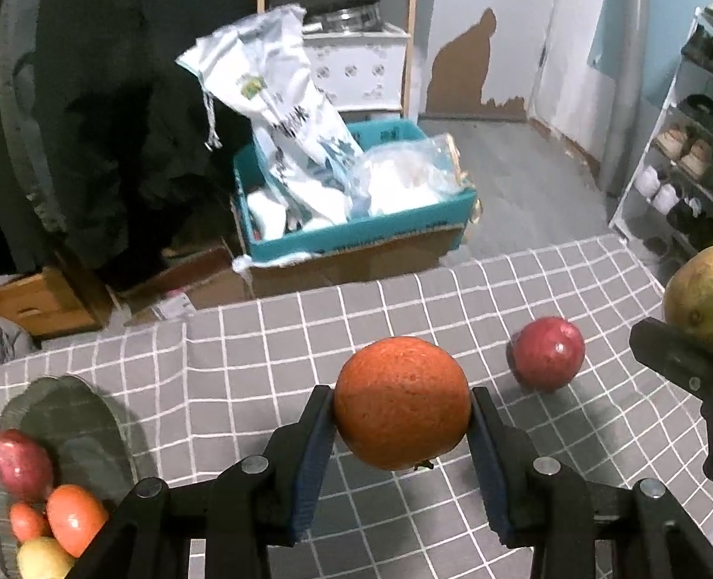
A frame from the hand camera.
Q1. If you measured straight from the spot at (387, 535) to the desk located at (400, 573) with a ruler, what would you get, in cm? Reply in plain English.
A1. I get 3.4 centimetres.

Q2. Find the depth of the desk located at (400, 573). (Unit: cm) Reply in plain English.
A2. The camera is 21.9 centimetres from the desk located at (400, 573).

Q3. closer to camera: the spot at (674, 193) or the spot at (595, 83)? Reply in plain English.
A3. I'd say the spot at (674, 193).

